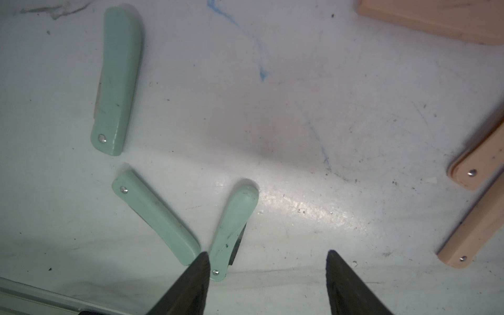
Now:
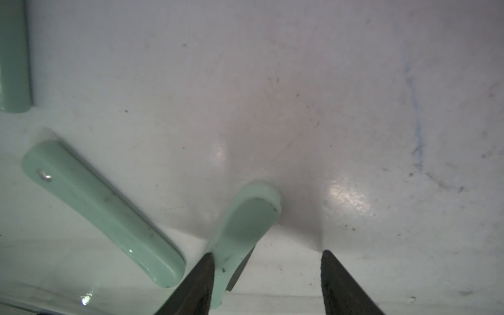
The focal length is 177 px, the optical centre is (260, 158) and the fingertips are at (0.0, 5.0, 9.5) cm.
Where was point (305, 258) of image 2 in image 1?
[279, 236]
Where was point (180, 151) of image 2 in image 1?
[200, 171]
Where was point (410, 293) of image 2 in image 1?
[352, 258]
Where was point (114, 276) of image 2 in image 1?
[150, 266]
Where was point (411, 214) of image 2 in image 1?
[334, 198]
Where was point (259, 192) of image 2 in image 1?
[245, 189]
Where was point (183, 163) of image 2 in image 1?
[201, 178]
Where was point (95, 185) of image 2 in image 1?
[149, 195]
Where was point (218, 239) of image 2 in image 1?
[223, 223]
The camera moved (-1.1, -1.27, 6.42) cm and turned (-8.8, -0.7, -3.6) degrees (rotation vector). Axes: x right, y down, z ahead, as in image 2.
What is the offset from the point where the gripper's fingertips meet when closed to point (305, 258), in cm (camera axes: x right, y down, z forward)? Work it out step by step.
Same point in image 1: (279, 236)
Lens distortion: small
With the camera's turn undone = (279, 236) rotated by (8.8, 0.7, 3.6) degrees = (276, 206)
Disparity in y = 206 - 258 = -52 px
Pixels from centre = 206 - 158 = 48 px
Depth = (focal length × move down - pixels from centre × move ahead) / disparity = (177 × (-1.27) - 48 × 6.42) / (-52) = (-224.79 - 308.16) / (-52) = -532.95 / (-52) = 10.2 cm
Right of the camera ≈ 2.6 cm
Down from the camera ≈ 5.4 cm
Offset = (right, down, depth) - fingertips = (2.6, 5.4, 10.2) - (0.0, 5.0, 9.5) = (2.6, 0.4, 0.7) cm
Would the fingertips close on that exact spot? maybe
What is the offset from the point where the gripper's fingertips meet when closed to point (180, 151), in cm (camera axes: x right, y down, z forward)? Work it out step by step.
Same point in image 1: (200, 171)
Lens distortion: small
With the camera's turn undone = (200, 171) rotated by (8.8, 0.7, 3.6) degrees = (202, 140)
Disparity in x = 202 - 180 = 22 px
Pixels from centre = 202 - 260 = -58 px
Depth = (focal length × move right - pixels from centre × move ahead) / disparity = (177 × (-1.1) - (-58) × 6.42) / 22 = (-194.7 - (-372.36)) / 22 = 177.66 / 22 = 8.1 cm
Right of the camera = (x - centre x) × depth / focal length = (180 - 260) × 8.1 / 177 = -3.7 cm
Down from the camera = (y - centre y) × depth / focal length = (151 - 158) × 8.1 / 177 = -0.3 cm
Offset = (right, down, depth) - fingertips = (-3.7, -0.3, 8.1) - (0.0, 5.0, 9.5) = (-3.7, -5.3, -1.4) cm
Would the fingertips close on that exact spot? no
